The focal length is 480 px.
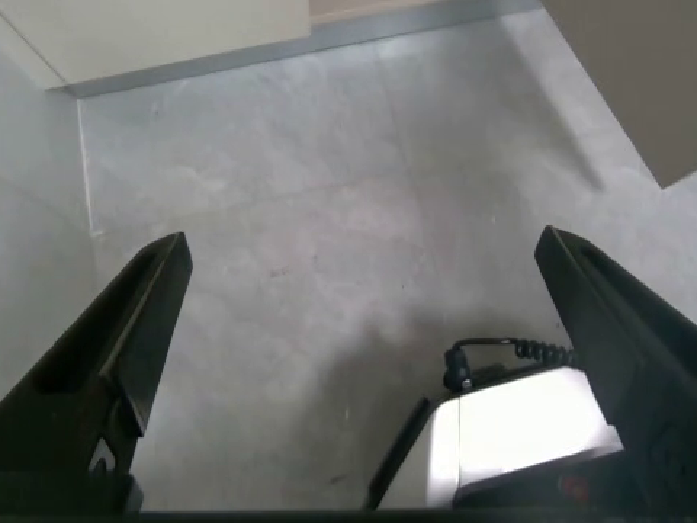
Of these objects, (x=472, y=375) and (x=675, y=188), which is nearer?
(x=472, y=375)

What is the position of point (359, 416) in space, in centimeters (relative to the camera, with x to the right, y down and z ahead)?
(1.7, 24.3, 74.5)

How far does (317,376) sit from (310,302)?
0.389 ft

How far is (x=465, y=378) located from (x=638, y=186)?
0.547m

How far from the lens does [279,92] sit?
0.865 m

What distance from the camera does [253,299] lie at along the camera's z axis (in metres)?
0.775

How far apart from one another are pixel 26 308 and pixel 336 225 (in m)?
0.461

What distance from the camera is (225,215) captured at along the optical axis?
2.653ft

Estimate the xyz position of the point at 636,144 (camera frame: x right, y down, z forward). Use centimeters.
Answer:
(42.6, -17.3, 71.9)

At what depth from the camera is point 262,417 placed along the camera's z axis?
736 mm

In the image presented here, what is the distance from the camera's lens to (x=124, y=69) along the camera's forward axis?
73.0 centimetres

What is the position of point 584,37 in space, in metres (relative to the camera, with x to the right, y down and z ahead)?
(0.353, -0.336, 0.728)

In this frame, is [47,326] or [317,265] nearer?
[47,326]

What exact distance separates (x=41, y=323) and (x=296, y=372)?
14.34 inches

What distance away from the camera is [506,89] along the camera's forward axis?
2.887 ft

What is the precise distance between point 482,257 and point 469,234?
0.147ft

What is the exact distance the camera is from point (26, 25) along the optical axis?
0.610m

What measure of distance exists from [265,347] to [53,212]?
1.226ft

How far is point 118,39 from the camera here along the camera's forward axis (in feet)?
2.206

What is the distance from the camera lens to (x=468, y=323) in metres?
0.780
